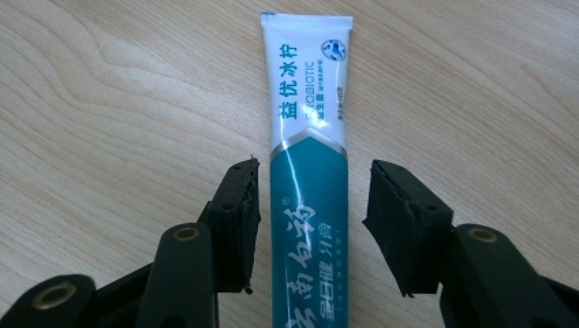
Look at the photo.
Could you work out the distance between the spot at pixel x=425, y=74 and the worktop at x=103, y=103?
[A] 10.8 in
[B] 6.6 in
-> B
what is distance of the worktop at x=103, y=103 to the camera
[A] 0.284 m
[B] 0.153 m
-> B
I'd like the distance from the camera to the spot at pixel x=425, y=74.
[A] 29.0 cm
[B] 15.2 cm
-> B
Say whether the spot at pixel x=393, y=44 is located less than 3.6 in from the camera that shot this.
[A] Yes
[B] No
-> B
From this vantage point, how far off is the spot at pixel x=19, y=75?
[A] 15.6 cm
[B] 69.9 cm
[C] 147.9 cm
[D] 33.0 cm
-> A
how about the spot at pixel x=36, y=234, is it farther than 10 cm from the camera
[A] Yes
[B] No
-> A
